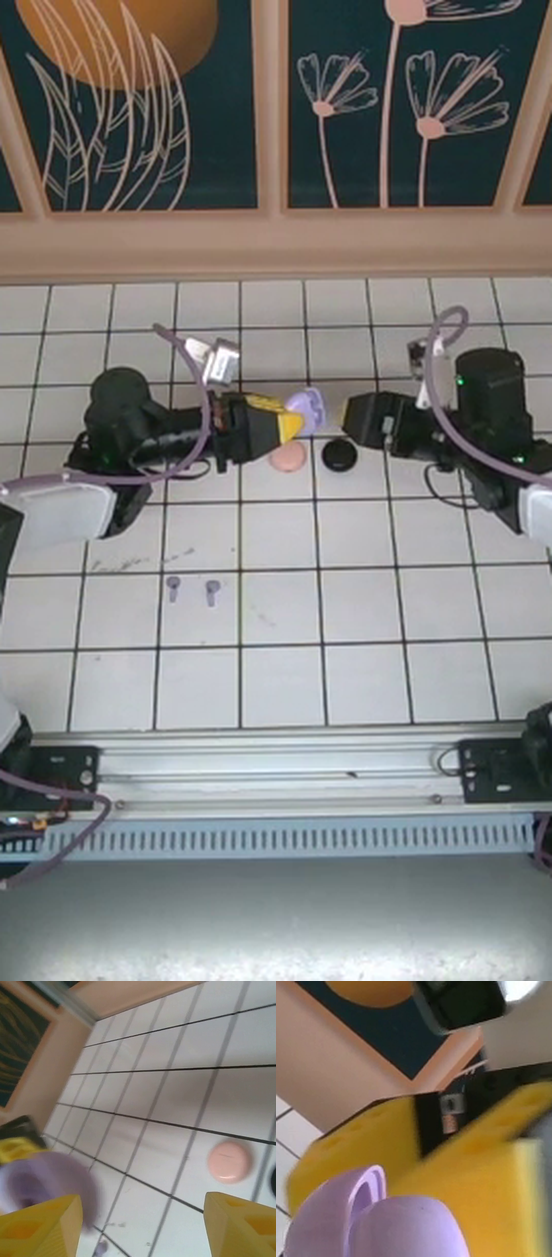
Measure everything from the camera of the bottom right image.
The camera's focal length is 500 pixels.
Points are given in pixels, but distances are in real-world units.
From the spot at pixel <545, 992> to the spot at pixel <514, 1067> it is 27 mm.
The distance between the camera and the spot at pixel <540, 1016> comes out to 179 mm.
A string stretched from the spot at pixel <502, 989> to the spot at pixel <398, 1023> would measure 512 mm.
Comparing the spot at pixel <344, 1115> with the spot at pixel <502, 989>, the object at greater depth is the spot at pixel <344, 1115>.
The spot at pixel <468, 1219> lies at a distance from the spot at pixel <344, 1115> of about 609 mm.
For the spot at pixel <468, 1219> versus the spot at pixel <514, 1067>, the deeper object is the spot at pixel <514, 1067>.
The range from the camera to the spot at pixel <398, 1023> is 670 mm.
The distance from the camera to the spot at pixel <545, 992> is 175 mm.
